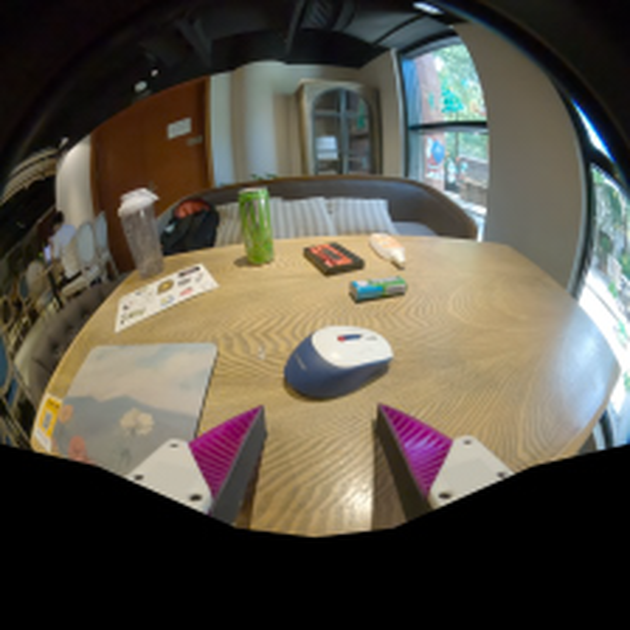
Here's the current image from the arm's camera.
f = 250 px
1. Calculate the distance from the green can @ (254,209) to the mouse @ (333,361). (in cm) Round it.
~33 cm
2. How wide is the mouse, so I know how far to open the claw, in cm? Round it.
~7 cm
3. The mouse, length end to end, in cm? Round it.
~10 cm
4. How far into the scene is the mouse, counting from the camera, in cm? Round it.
~22 cm
